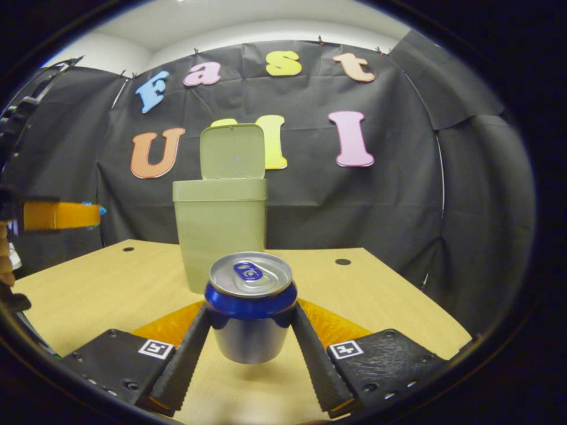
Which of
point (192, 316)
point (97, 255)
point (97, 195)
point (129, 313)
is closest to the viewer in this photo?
point (192, 316)

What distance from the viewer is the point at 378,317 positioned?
0.29m

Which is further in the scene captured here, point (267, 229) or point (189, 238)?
point (267, 229)

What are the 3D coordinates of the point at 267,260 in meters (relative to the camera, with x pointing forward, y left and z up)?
(0.130, 0.011, -0.039)

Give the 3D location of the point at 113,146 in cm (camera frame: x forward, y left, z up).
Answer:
(67.6, 94.2, 45.5)

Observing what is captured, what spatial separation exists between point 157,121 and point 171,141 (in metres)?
0.20

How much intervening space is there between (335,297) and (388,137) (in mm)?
763

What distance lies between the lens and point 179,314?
0.10 m

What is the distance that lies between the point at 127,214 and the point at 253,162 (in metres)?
0.77

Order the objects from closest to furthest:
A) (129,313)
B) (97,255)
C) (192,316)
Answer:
(192,316), (129,313), (97,255)

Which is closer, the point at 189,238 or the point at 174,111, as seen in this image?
the point at 189,238

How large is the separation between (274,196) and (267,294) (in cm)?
70.1

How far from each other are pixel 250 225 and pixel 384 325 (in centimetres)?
36.2

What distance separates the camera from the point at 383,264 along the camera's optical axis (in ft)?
1.85

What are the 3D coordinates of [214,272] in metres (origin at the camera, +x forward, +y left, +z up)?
(0.109, 0.043, -0.044)

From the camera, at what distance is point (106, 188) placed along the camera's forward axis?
27.31 inches

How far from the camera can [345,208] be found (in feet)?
2.51

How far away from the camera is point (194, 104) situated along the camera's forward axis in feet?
2.52

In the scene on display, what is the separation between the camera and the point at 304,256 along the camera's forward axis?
67.6 cm

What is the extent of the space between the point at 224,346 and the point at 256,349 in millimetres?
29

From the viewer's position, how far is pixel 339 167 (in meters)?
0.74

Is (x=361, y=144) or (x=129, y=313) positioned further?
(x=361, y=144)

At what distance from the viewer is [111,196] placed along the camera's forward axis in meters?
0.71
